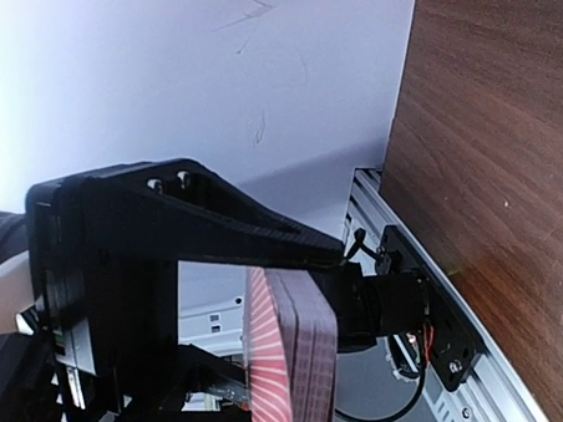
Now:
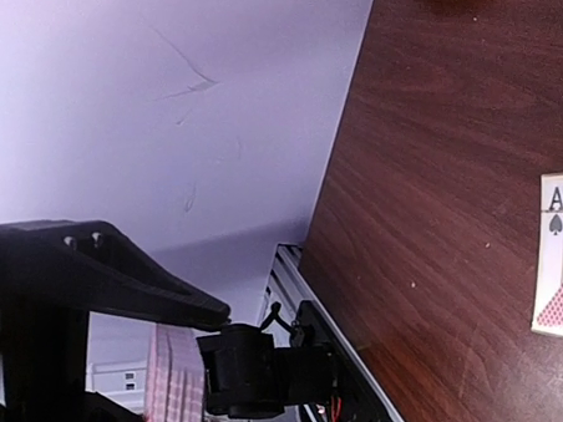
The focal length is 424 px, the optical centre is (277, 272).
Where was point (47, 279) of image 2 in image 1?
[122, 226]
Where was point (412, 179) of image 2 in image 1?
[497, 91]
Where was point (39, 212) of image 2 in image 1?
[102, 161]
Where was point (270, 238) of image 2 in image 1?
[347, 162]
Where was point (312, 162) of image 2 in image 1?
[383, 81]
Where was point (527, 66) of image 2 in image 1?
out of view
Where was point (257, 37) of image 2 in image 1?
out of view
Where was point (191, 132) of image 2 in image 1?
[253, 60]
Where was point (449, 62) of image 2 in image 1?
out of view
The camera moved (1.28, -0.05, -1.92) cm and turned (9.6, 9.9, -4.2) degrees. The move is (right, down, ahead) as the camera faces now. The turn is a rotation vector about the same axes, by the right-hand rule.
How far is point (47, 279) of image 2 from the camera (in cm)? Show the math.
In image 1: (122, 226)
Lens distortion: too large to triangulate
Depth ≈ 12.7 cm
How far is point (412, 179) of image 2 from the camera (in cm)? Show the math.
In image 1: (497, 91)
Lens distortion: too large to triangulate
Depth ≈ 35.0 cm
